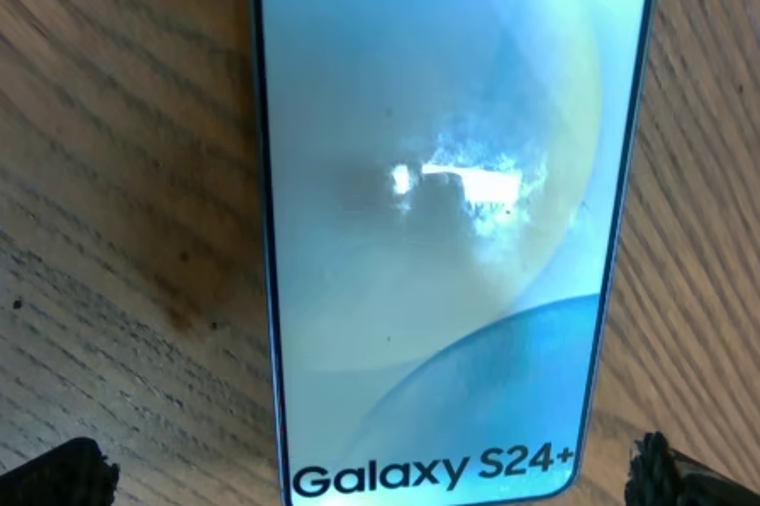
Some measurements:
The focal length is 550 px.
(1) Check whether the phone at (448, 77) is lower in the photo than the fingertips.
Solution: Nope.
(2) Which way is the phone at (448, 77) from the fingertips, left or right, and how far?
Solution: About 15 mm right, I think.
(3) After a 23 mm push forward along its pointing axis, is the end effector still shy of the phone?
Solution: Yep
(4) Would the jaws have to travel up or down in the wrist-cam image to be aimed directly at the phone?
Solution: Move the hand up.
